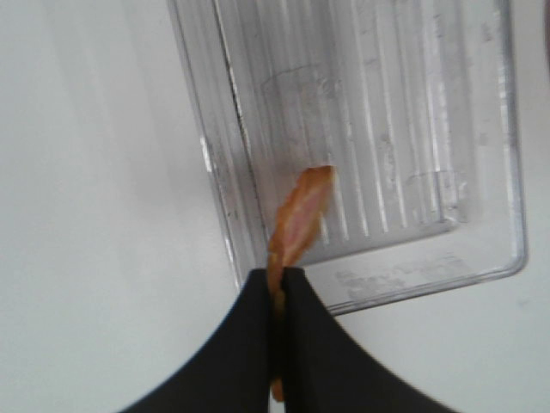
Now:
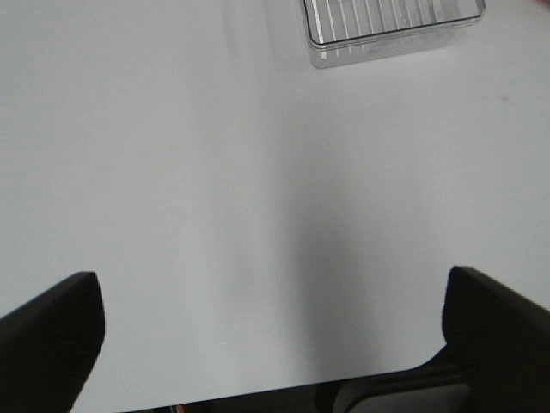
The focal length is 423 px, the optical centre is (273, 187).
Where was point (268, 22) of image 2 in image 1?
[178, 208]
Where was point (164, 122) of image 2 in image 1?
[30, 377]
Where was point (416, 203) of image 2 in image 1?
out of view
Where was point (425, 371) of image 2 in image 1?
out of view
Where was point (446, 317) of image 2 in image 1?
on the gripper
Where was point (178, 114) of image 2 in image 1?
[49, 363]
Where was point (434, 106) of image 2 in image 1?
[430, 325]
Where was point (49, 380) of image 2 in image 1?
on the gripper
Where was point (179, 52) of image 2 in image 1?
[33, 268]
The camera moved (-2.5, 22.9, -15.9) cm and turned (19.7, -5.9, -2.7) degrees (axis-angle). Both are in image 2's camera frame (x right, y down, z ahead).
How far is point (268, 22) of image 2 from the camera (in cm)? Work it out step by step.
Same point in image 1: (178, 208)
Lens distortion: small
Corrected for the turn = (178, 208) rotated by (-19.7, 5.9, 2.7) degrees = (213, 357)
Shift in y = 357 - 22 = 335 px
Pixels from centre = 357 - 187 = 170 px
Depth = (focal length · move down - pixels from centre · move ahead) / shift = (423 · 22.9 - 170 · (-15.9)) / 335 = (9686.7 - (-2703)) / 335 = 12389.7 / 335 = 37.0 cm
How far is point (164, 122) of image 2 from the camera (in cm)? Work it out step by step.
Same point in image 1: (30, 377)
Lens distortion: small
Corrected for the turn = (30, 377) rotated by (-19.7, 5.9, 2.7) degrees = (20, 558)
Shift in y = 558 - 122 = 436 px
Pixels from centre = 558 - 187 = 371 px
Depth = (focal length · move down - pixels from centre · move ahead) / shift = (423 · 22.9 - 371 · (-15.9)) / 436 = (9686.7 - (-5898.9)) / 436 = 15585.6 / 436 = 35.7 cm
